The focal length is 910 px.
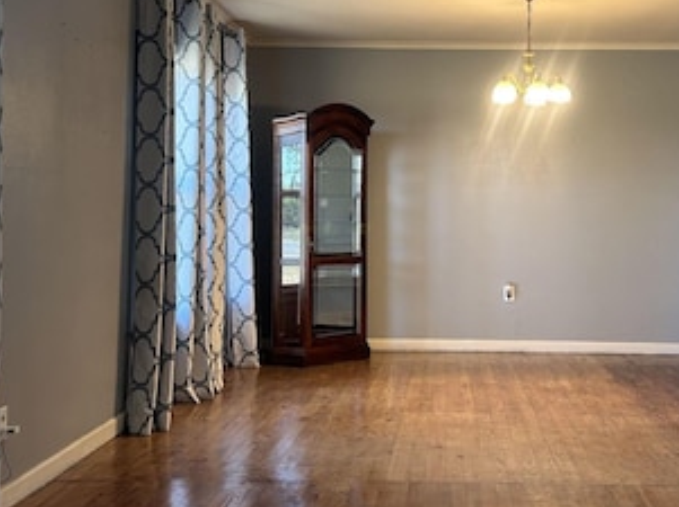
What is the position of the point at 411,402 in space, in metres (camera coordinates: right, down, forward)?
(0.45, 0.89, 5.59)

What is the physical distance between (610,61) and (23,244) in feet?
16.7

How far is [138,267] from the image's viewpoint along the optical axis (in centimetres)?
490

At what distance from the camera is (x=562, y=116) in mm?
7250

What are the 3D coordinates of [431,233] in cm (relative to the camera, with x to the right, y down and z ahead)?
(76, -17, 741)

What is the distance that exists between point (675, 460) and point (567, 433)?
66 centimetres

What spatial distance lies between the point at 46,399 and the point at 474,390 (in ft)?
9.22

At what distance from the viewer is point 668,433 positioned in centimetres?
472

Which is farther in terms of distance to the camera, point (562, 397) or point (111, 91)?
point (562, 397)

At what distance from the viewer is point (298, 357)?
6.95 m

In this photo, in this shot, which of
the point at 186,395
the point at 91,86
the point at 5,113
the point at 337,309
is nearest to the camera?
the point at 5,113

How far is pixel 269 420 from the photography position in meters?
5.17

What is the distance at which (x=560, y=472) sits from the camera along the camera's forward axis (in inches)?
160

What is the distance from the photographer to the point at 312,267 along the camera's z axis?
701 cm

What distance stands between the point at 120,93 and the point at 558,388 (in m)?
3.29

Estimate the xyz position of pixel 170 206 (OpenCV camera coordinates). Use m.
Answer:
(-0.89, -0.26, 5.00)

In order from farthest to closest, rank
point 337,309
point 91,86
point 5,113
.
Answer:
point 337,309
point 91,86
point 5,113

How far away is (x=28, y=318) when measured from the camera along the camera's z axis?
12.5ft

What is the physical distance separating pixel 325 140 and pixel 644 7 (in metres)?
2.57

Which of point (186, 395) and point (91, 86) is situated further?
point (186, 395)

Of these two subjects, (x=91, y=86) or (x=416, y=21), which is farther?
(x=416, y=21)

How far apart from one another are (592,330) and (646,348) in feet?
1.49

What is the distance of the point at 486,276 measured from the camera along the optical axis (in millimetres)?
7389
